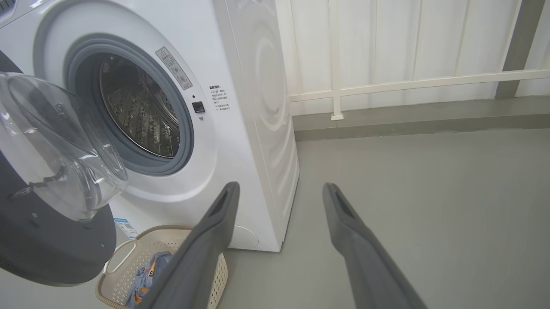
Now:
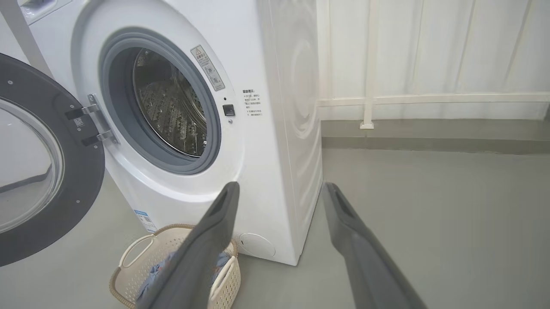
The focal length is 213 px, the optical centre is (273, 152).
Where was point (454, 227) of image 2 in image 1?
[420, 200]
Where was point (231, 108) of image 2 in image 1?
[201, 105]
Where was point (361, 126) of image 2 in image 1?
[331, 117]
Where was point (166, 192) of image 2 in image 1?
[144, 196]
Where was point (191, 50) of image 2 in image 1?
[156, 52]
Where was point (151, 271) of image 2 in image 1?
[137, 274]
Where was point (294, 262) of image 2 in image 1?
[277, 249]
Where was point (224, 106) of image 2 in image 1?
[193, 104]
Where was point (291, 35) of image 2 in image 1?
[252, 33]
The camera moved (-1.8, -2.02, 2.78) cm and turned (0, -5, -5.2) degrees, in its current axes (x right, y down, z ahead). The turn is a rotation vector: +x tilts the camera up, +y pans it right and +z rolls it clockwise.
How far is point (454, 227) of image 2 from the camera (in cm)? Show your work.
Same point in image 1: (420, 200)
Lens distortion: too large to triangulate
Depth ≈ 57.6 cm
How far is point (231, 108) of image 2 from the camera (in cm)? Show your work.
Same point in image 1: (201, 105)
Lens distortion: small
Without the rotation = (201, 105) rotated by (0, 5, 5.2) degrees = (226, 101)
Parallax in y = 101 − 108 = -7 px, too small to triangulate
Depth ≈ 39.3 cm
